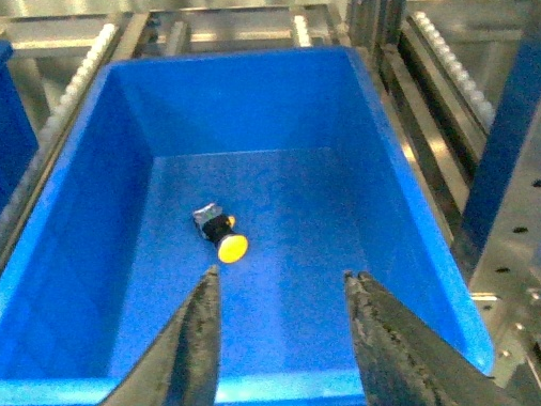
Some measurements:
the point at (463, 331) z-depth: 27cm
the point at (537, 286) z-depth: 44cm
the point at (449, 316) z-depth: 29cm
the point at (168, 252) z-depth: 54cm
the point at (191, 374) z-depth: 7cm
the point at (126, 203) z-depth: 56cm
